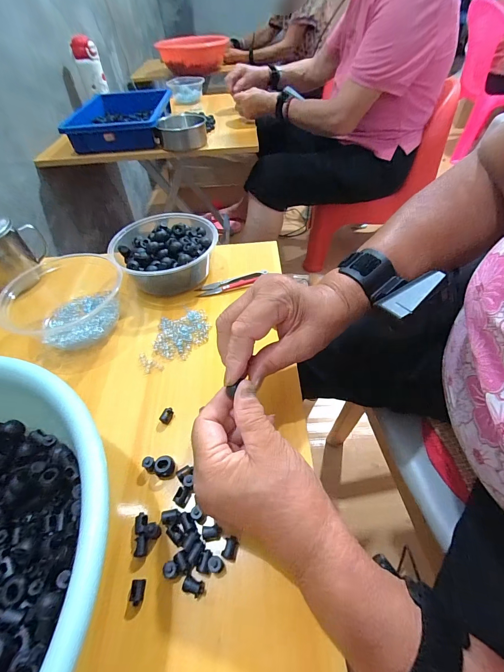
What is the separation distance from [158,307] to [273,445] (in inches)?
10.60

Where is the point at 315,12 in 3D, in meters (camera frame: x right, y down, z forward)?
(0.284, -1.452, 1.394)

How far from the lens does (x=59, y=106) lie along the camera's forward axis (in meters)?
0.909

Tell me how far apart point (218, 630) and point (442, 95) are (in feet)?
3.877

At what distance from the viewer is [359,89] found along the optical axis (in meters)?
0.765

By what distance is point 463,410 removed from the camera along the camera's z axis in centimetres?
28.1

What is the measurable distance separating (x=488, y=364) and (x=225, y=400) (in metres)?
0.189

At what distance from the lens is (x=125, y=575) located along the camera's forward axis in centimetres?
23.0

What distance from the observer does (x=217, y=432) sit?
0.228 metres

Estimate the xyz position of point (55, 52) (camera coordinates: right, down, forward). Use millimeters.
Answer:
(-578, -832, 912)

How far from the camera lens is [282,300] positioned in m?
0.235

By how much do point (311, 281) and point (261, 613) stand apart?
75.8cm

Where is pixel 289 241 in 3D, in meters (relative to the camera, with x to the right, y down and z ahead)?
(0.170, -0.426, 1.398)

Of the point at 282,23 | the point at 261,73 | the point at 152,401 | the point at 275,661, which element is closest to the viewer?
the point at 275,661

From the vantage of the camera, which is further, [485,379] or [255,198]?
[255,198]

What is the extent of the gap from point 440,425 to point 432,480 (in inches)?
2.62

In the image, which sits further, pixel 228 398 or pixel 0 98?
pixel 0 98

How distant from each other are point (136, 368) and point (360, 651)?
29.3 centimetres

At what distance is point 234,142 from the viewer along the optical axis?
83.3 centimetres

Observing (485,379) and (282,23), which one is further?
(282,23)

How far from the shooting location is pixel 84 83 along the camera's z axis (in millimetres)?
1005

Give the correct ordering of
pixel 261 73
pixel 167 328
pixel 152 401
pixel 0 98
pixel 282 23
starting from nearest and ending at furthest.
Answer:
pixel 152 401 < pixel 167 328 < pixel 0 98 < pixel 261 73 < pixel 282 23

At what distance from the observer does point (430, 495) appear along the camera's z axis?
0.357 m
